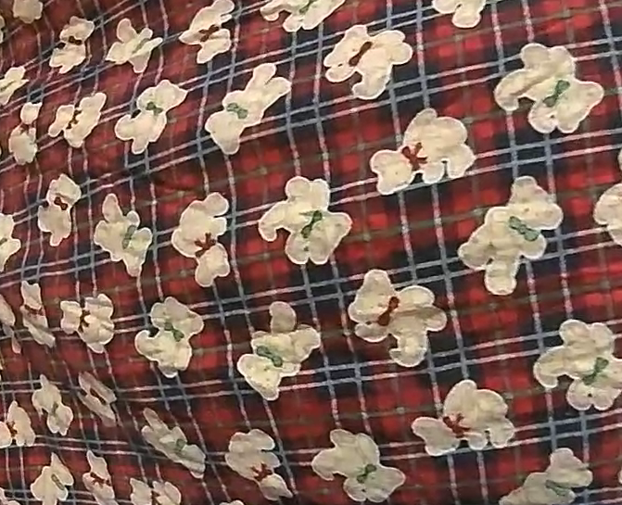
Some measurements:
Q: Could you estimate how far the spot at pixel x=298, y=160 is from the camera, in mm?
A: 460 millimeters.
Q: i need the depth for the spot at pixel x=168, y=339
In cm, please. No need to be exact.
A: 51 centimeters.
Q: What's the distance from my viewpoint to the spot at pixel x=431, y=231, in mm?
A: 415 millimeters.
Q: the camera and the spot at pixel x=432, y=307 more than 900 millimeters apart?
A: No.
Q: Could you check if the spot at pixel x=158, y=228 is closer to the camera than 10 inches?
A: No.
